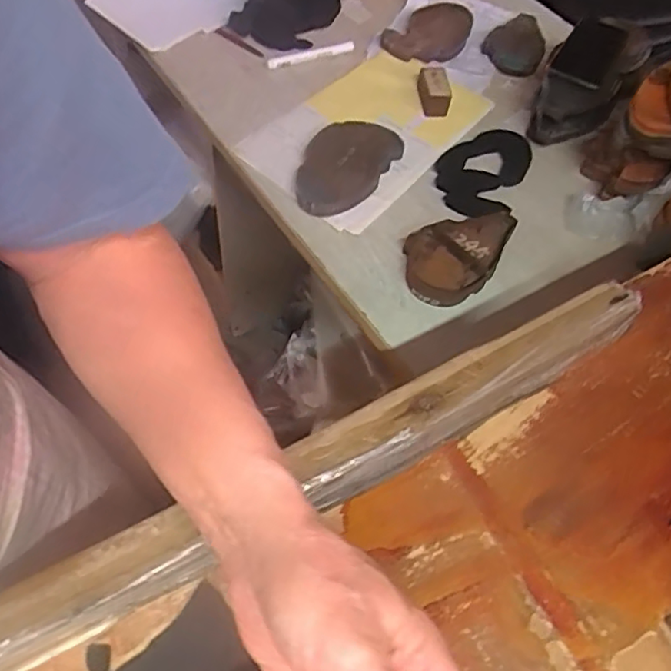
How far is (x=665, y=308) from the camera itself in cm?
46.9

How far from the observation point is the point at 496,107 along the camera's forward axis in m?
0.943

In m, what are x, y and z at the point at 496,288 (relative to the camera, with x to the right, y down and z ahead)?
(0.193, -0.056, 0.714)

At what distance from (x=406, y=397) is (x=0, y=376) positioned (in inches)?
11.10

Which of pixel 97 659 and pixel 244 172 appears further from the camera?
pixel 244 172

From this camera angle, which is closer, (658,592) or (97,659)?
(97,659)

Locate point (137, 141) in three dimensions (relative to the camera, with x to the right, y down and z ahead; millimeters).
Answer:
(-91, -90, 274)

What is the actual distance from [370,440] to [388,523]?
5.1 cm

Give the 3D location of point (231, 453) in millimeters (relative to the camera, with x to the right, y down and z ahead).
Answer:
(-50, 57, 289)

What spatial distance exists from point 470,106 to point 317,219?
1.071 feet

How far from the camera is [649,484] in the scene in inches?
15.10

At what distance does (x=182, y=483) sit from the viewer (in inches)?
11.74

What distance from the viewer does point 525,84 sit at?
94.1 centimetres

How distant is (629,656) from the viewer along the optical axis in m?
0.333

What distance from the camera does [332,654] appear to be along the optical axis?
0.748 feet

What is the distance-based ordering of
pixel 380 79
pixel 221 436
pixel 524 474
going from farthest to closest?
pixel 380 79 > pixel 524 474 > pixel 221 436

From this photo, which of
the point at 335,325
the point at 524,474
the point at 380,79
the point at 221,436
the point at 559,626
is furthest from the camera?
the point at 335,325

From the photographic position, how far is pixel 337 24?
1.022m

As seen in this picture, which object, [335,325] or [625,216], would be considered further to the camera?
[335,325]

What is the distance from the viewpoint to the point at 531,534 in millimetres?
364

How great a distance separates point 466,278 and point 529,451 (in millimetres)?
329

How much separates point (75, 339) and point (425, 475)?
227mm

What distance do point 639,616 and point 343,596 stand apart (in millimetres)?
207
